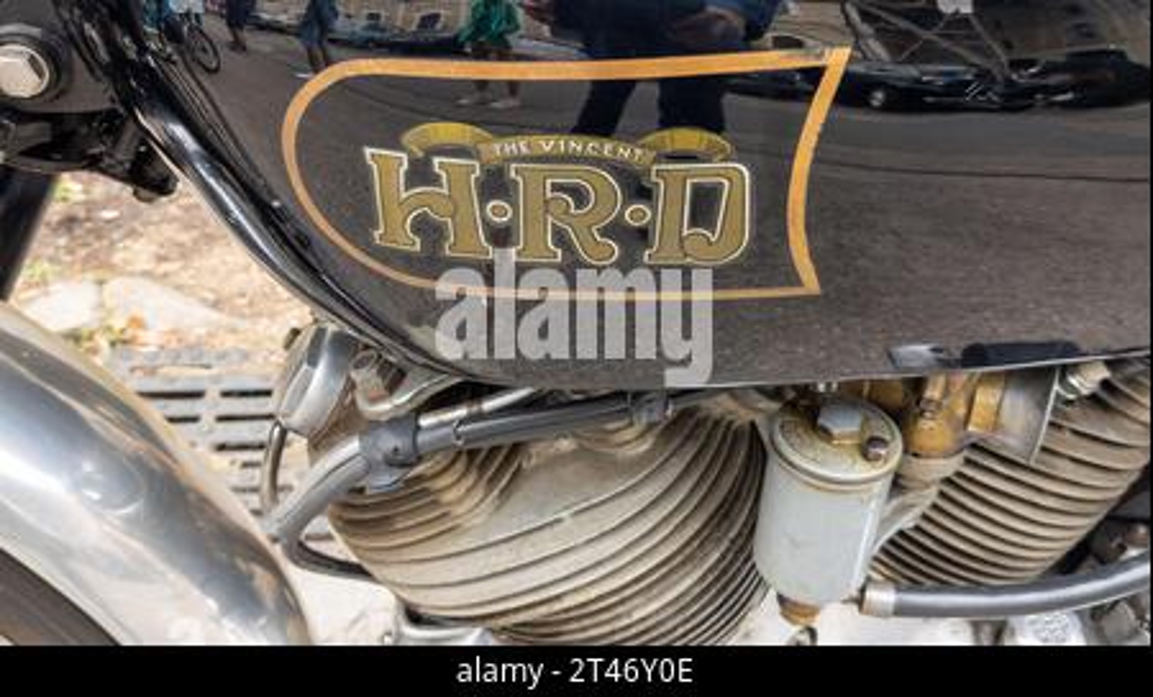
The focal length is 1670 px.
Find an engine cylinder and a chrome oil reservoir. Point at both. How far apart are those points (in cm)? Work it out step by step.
Engine cylinder: at (577, 534), depth ≈ 62.3 cm
Chrome oil reservoir: at (823, 498), depth ≈ 58.9 cm
Gap across the image ≈ 8.8 cm
Depth gap = 62.3 − 58.9 = 3.4 cm
Straight-line distance = √(gap across the image² + depth gap²) = √(8.8² + 3.4²) = 9.4 cm
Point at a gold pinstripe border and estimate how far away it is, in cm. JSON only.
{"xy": [585, 75], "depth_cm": 50.0}
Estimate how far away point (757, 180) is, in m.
0.52
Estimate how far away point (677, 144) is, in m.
0.51
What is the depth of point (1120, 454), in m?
0.62
